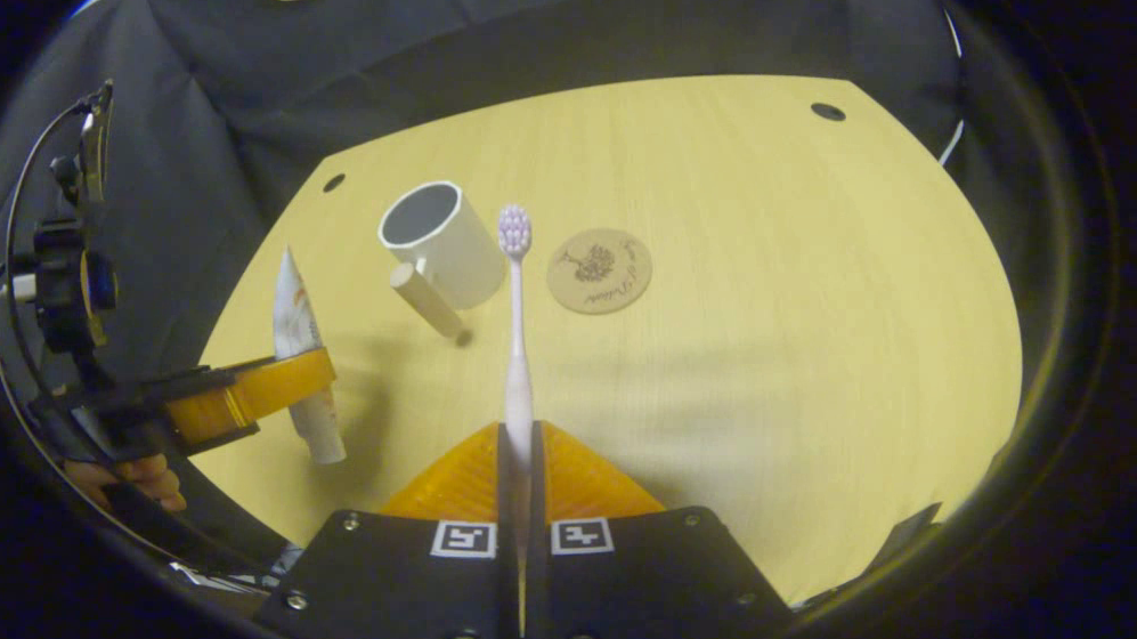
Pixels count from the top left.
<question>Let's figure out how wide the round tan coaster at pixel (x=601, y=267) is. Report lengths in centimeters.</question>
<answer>9.0 centimeters</answer>
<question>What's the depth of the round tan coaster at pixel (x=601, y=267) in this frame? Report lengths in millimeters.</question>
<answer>310 millimeters</answer>
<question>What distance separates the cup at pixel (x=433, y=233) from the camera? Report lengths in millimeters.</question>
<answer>263 millimeters</answer>
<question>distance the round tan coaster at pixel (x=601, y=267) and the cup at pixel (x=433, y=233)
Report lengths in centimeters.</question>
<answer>14.4 centimeters</answer>
